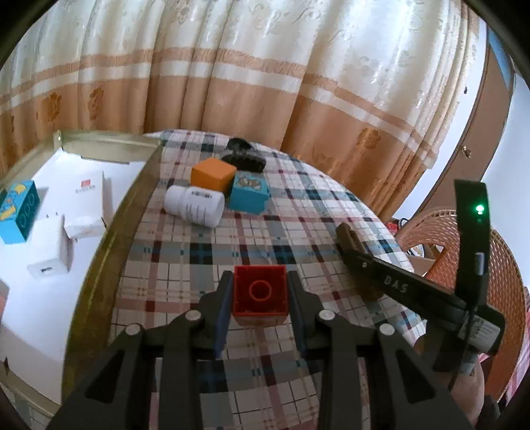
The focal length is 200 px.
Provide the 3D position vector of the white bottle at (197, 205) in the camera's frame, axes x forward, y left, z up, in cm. (17.8, 5.6, 1.9)
